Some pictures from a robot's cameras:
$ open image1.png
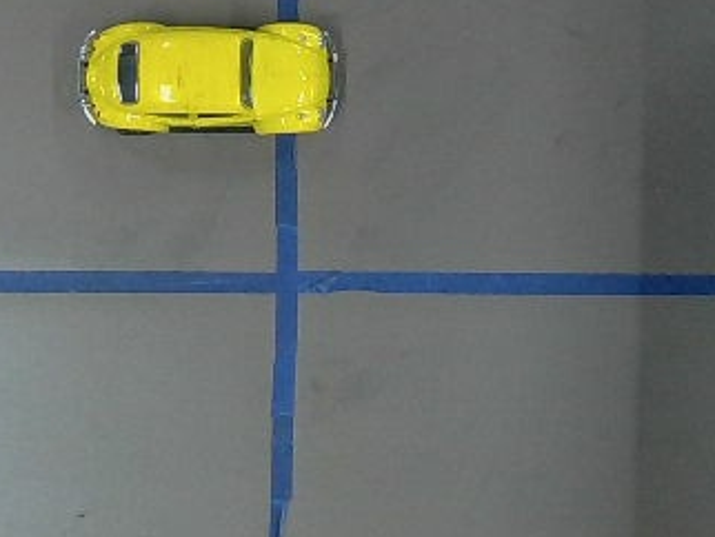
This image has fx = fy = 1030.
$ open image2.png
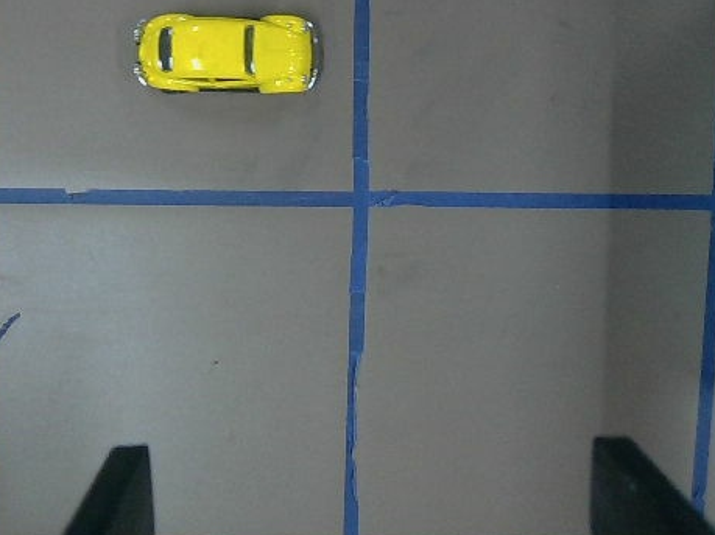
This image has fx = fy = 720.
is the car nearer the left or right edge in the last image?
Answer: left
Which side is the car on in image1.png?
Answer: left
